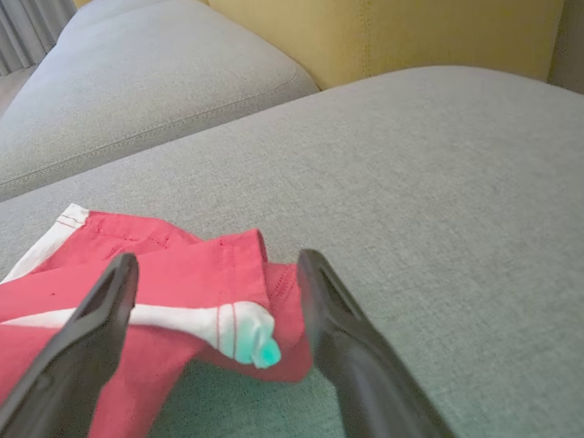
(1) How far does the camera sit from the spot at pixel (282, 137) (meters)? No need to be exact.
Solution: 0.33
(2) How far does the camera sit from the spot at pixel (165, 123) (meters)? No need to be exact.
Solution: 0.51
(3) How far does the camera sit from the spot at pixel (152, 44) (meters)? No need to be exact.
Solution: 0.74
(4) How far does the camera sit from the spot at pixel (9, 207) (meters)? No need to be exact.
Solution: 0.31
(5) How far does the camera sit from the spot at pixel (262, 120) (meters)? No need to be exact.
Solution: 0.37
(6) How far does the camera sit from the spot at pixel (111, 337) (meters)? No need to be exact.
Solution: 0.08
